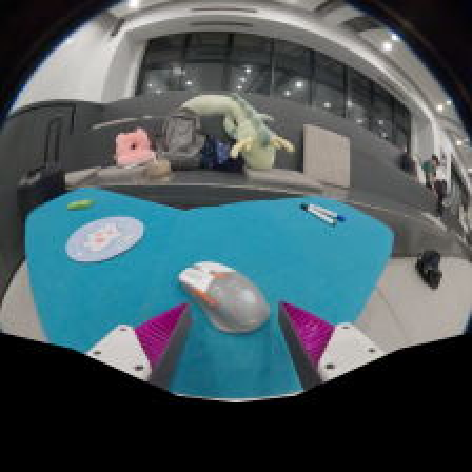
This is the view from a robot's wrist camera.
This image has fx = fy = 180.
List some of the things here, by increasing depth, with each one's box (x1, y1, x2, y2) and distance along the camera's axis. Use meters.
gray computer mouse: [179, 261, 270, 333], 0.188 m
round blue mouse pad: [65, 217, 143, 263], 0.314 m
green dragon plush toy: [181, 93, 295, 171], 0.987 m
beige cushion: [242, 164, 322, 192], 1.003 m
gray backpack: [156, 107, 206, 171], 1.058 m
pink plush toy: [114, 129, 154, 166], 1.097 m
dark blue cloth: [200, 137, 242, 171], 1.125 m
beige cushion: [303, 124, 350, 188], 1.247 m

